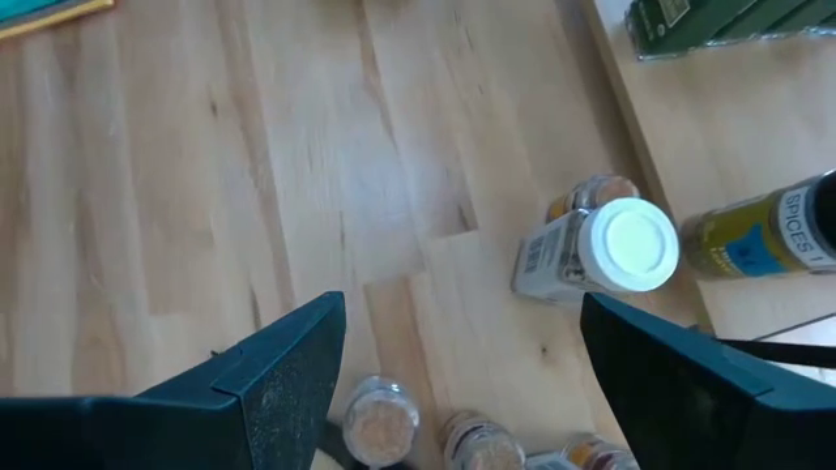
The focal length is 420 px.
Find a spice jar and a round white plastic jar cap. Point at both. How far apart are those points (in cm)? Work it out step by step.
Spice jar: at (382, 419), depth ~ 20.9 cm
Round white plastic jar cap: at (628, 242), depth ~ 19.3 cm
Gap across the image ~ 14.5 cm
Depth gap = 20.9 - 19.3 = 1.6 cm
Total distance = sqrt(gap across the image**2 + depth gap**2) = sqrt(14.5**2 + 1.6**2) = 14.6 cm
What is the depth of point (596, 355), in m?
0.098
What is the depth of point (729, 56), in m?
0.301
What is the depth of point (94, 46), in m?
0.286
